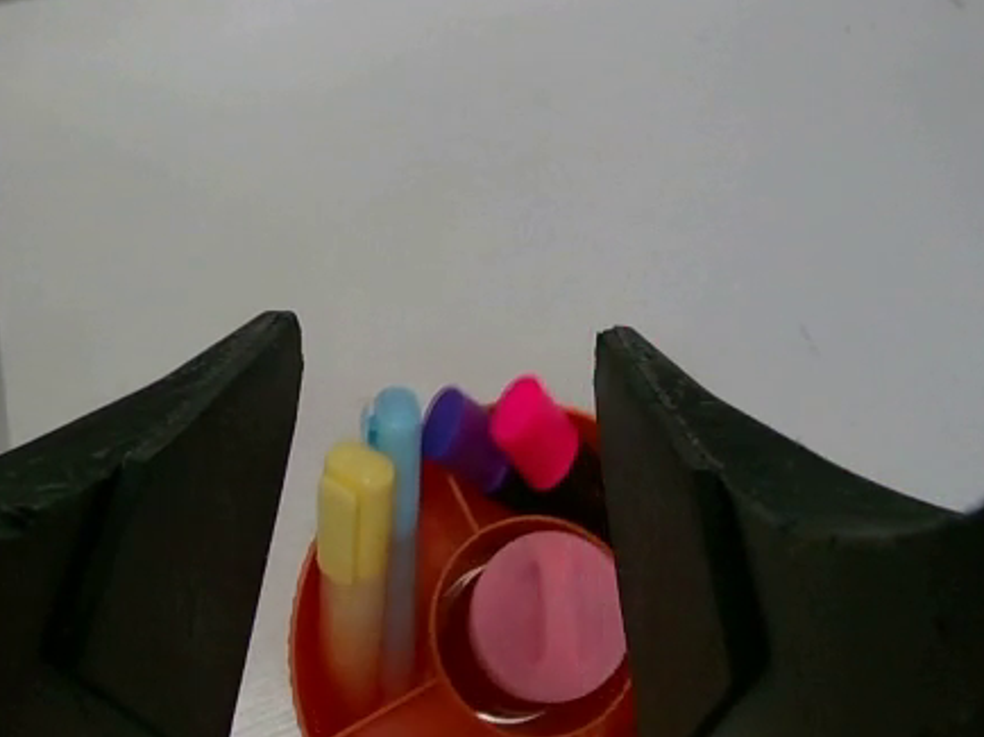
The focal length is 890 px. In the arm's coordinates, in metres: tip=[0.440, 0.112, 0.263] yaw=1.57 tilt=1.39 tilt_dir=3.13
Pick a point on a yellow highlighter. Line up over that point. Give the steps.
Yellow highlighter: at (354, 495)
Where the gripper would land: (423, 531)
Error right in the image ≈ -0.021 m
Error up in the image ≈ 0.003 m
Image right, in the arm's axes = (cos(yaw), sin(yaw)) = (cos(1.57), sin(1.57)) = (0.001, 1.000)
Image up, in the arm's axes = (-sin(yaw), cos(yaw)) = (-1.000, 0.001)
Move = error right × image right + error up × image up = -0.021 × (0.001, 1.000) + 0.003 × (-1.000, 0.001) = (-0.003, -0.021) m
Target = tip + move = (0.440, 0.112) + (-0.003, -0.021) = (0.437, 0.091) m
Length of the move = √((-0.003)² + (-0.021)²) = 0.021 m
Lined up before moving (within 0.02 m)? 0.021 ≥ 0.02, so no
